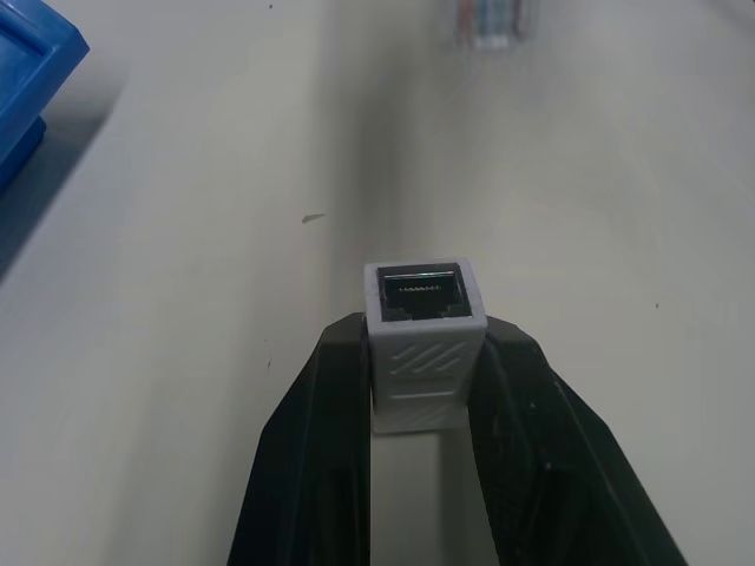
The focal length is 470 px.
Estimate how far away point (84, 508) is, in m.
0.099
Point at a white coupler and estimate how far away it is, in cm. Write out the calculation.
Location: (426, 309)
Edge pixels: (370, 349), (482, 342)
Size in pixels = sqrt((482 - 370)^2 + (349 - 342)^2) = 112 px
Physical size: about 2.0 cm
Distance = focal length * physical size / size in pixels = 470 * 2.0 / 112 = 8.4 cm
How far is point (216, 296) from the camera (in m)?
0.127
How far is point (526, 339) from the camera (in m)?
0.079
